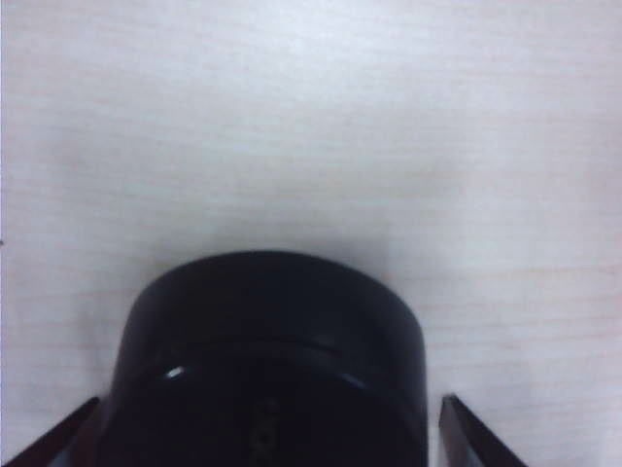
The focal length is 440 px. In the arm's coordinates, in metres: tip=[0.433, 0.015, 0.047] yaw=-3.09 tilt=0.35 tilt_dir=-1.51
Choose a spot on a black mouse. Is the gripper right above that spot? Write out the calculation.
Black mouse: pixel (272, 359)
Spot straight below the gripper: (279, 379)
Offset right in the picture ≈ 0.002 m
Offset up in the picture ≈ 0.022 m
Picture right, in the arm's axes = (cos(yaw), sin(yaw)) = (cos(-3.09), sin(-3.09)) = (-0.999, -0.052)
Picture up, in the arm's axes = (-sin(yaw), cos(yaw)) = (0.052, -0.999)
Move = offset right × picture right + offset up × picture up = 0.002 × (-0.999, -0.052) + 0.022 × (0.052, -0.999) = (-0.001, -0.022) m
New position = tip + move = (0.433, 0.015) + (-0.001, -0.022) = (0.432, -0.007) m
Distance to move = √((-0.001)² + (-0.022)²) = 0.022 m
Lined up (within 0.02 m)? 0.022 ≥ 0.02, so no
